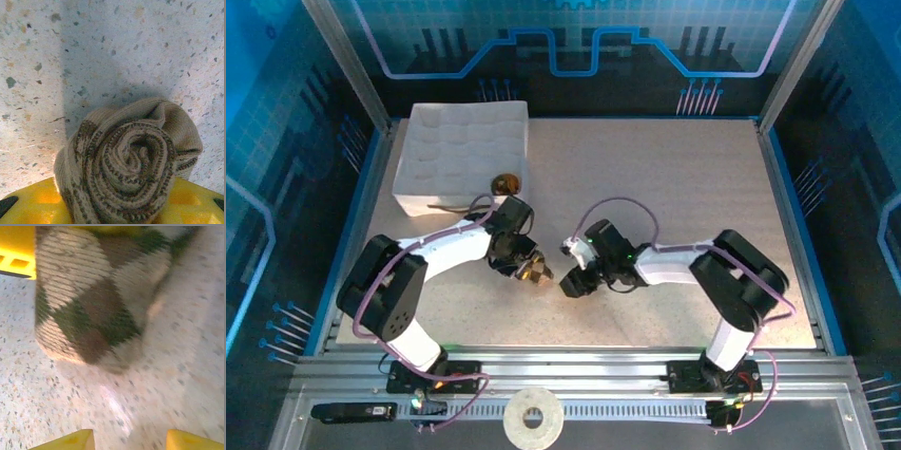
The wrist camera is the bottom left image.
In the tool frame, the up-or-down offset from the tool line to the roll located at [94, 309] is five centimetres up.
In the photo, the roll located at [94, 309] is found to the left of the gripper.
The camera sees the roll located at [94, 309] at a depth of eight centimetres.
